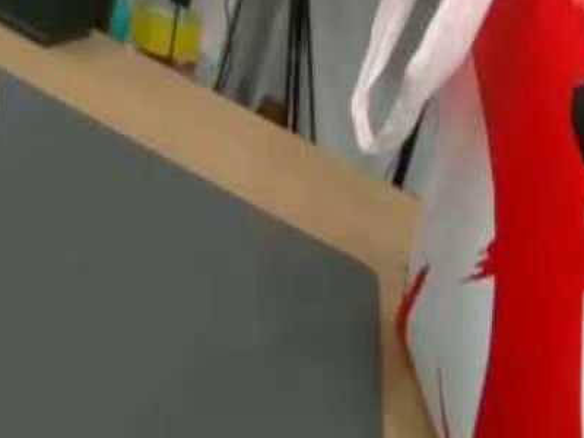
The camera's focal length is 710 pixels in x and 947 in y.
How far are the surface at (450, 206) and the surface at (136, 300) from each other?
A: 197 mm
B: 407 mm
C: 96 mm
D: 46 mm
A
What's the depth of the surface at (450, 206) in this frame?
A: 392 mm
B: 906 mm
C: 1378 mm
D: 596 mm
A
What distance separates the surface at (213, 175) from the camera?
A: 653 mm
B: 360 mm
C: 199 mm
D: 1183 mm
A
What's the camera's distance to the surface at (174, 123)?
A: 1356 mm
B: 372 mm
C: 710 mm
C
